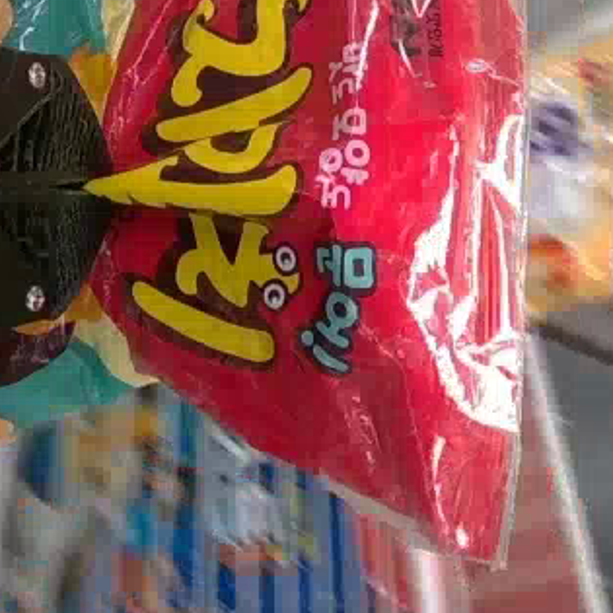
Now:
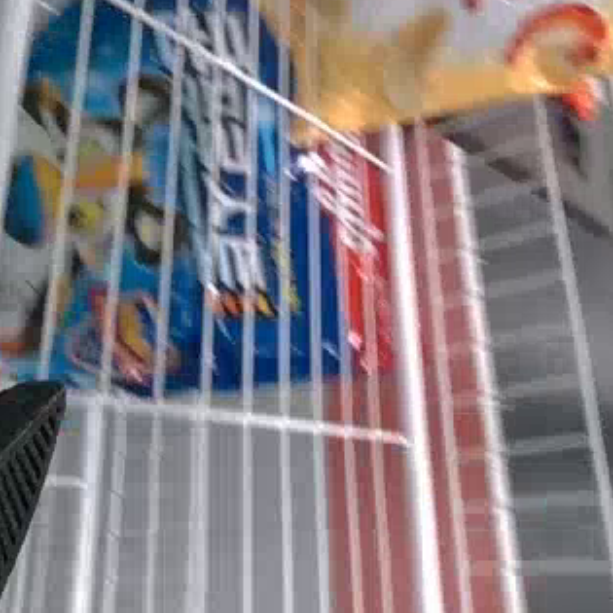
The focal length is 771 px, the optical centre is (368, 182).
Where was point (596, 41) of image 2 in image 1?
[568, 270]
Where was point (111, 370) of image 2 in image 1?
out of view
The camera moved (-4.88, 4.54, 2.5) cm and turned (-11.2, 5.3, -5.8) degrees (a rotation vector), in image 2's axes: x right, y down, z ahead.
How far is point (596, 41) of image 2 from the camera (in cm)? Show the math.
In image 1: (568, 270)
Lens distortion: small
With the camera's turn undone = (568, 270) rotated by (11.2, -5.3, 5.8) degrees = (490, 134)
Shift in x = 490 - 596 = -106 px
Pixels from centre = 490 - 368 = 122 px
Depth = (focal length × move right - pixels from centre × move ahead) / shift = (771 × (-4.88) - 122 × 2.5) / (-106) = (-3762.48 - 305) / (-106) = -4067.48 / (-106) = 38.4 cm
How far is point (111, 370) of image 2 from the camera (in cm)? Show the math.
In image 1: out of view, so can't triangulate
Estimated depth ≈ 40.7 cm
